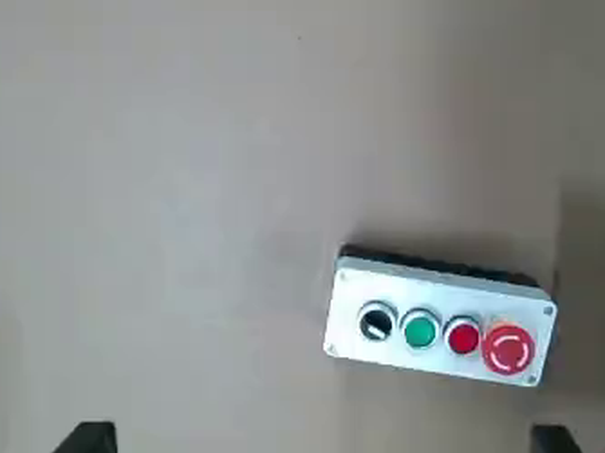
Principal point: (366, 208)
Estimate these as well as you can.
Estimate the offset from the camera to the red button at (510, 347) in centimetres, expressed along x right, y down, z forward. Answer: (10.6, 10.2, 51.5)
